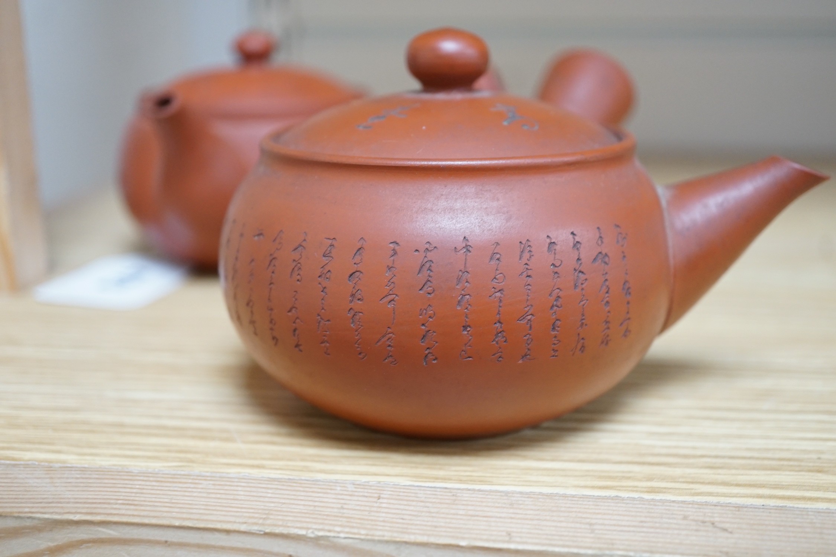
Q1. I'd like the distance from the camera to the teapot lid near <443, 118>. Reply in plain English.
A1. The distance from the camera to the teapot lid near <443, 118> is 31.5 cm.

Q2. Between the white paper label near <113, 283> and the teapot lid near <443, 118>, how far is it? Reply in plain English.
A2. Between the teapot lid near <443, 118> and the white paper label near <113, 283>, the distance is 19.3 cm.

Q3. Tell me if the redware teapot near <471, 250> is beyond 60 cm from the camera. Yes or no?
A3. no

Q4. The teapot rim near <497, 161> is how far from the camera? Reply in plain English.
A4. The scene depth at the teapot rim near <497, 161> is 30.0 cm.

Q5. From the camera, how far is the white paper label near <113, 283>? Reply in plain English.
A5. The distance between the lens and the white paper label near <113, 283> is 46.4 cm.

